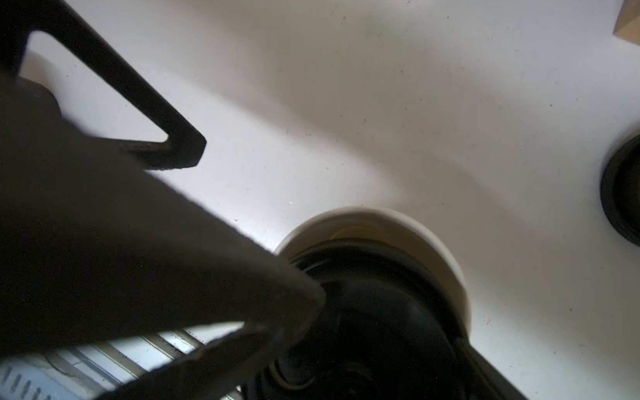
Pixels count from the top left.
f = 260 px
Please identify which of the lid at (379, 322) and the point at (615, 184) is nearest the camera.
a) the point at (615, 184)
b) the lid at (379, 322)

b) the lid at (379, 322)

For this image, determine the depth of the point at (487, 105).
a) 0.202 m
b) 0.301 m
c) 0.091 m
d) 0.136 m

a) 0.202 m

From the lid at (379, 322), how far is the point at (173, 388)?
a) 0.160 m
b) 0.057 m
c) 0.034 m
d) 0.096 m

b) 0.057 m

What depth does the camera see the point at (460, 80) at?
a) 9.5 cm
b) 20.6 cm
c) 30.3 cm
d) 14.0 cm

b) 20.6 cm

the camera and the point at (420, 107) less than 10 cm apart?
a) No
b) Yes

a) No

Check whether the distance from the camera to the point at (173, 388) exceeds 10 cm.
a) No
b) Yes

a) No

